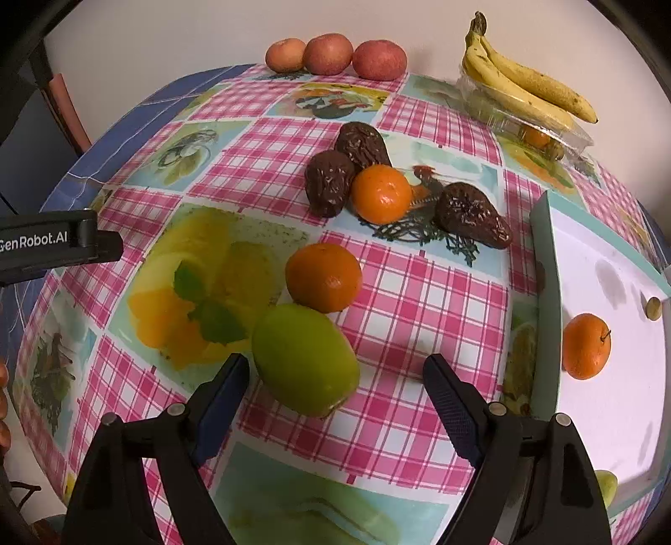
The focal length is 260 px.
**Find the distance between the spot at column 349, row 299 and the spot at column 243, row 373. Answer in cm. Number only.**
5.8

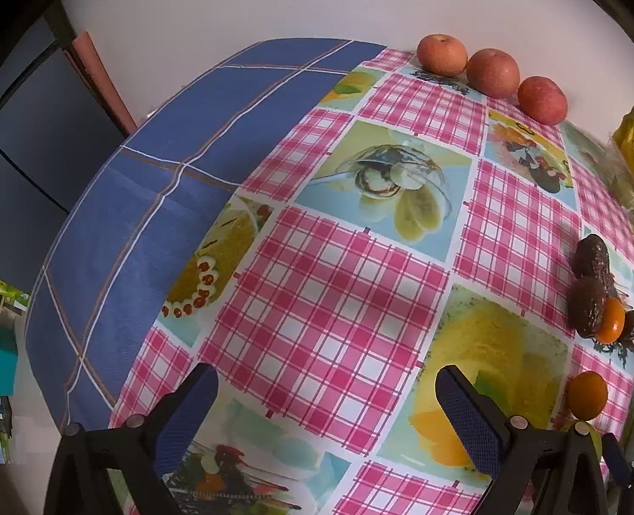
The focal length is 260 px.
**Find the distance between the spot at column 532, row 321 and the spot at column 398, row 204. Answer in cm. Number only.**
12.8

